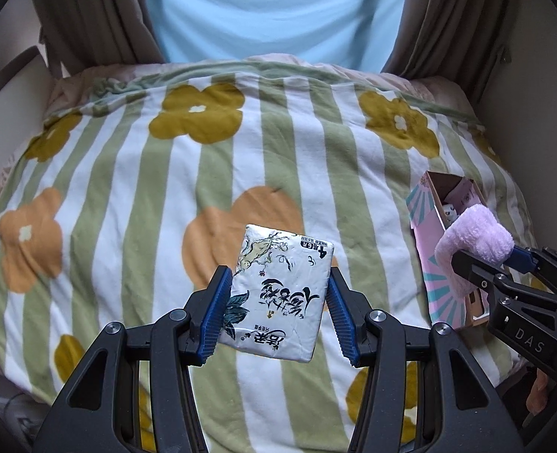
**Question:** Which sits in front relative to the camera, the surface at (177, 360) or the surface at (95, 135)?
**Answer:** The surface at (177, 360).

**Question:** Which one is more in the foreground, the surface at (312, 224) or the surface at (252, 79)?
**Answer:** The surface at (312, 224).

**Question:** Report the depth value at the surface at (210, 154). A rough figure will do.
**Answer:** 459 mm.

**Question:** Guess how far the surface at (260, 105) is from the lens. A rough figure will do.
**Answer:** 548 mm.

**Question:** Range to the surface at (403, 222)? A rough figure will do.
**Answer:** 448 mm.

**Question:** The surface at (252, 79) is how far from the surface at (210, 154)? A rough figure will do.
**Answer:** 297 mm.

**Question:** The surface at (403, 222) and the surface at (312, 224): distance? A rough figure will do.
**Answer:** 205 mm.

